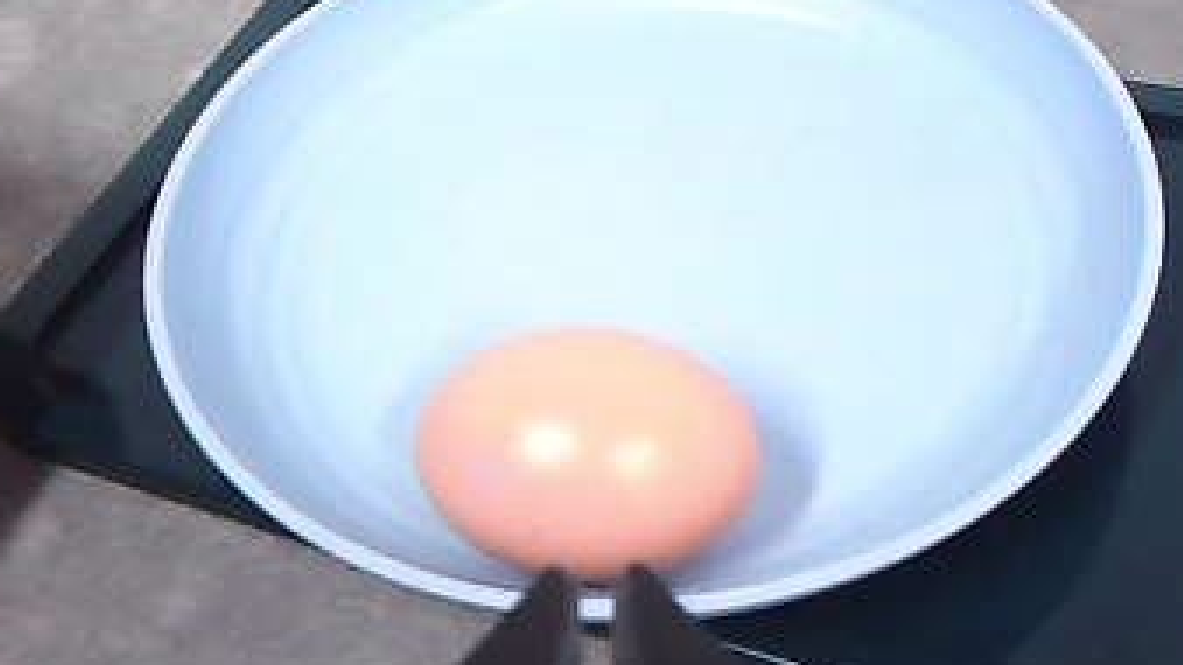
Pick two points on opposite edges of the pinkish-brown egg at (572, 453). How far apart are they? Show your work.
True span ~ 5.8 cm
Edge pixels: (414, 453), (761, 453)
Span in the image = 761 - 414 = 347 px
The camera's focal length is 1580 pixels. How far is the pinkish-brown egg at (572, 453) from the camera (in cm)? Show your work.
Distance = focal length * true span / span in the image = 1580 * 5.8 / 347 = 26.4 cm
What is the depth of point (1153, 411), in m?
0.30
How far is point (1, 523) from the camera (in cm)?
31.3
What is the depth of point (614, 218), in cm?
34.3
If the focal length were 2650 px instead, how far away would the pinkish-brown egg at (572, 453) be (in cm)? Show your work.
Distance = focal length * true span / span in the image = 2650 * 5.8 / 347 = 44.3 cm
